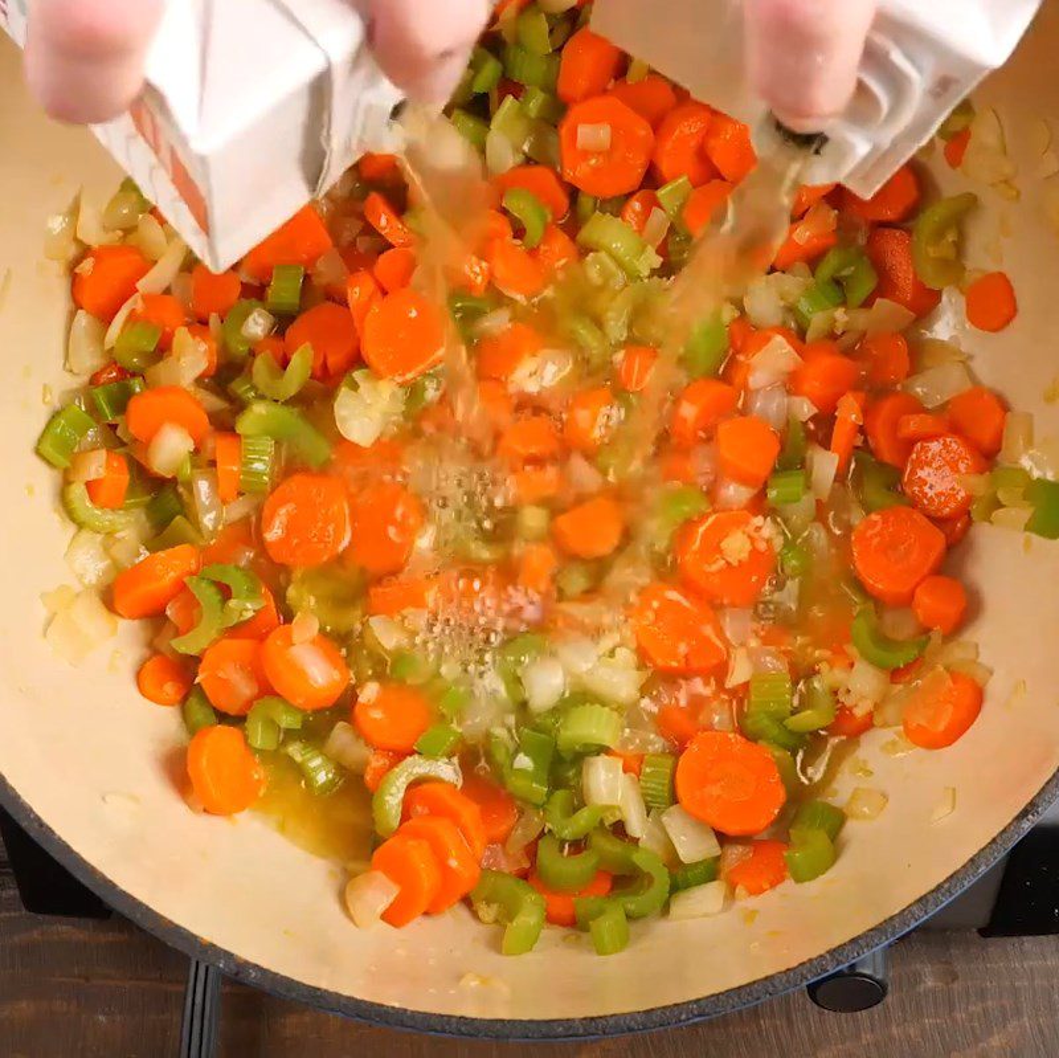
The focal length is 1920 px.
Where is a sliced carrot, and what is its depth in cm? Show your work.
Location: (730, 783)
Opposite edges: (685, 750), (776, 816)
Size in the image = sqrt((776 - 685)^2 + (816 - 750)^2) = 112 px
Real size ≈ 2.8 cm
Depth = focal length * real size / size in the image = 1920 * 2.8 / 112 = 48.0 cm
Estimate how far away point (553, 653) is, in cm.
49.6
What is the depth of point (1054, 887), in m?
0.468
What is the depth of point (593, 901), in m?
0.464
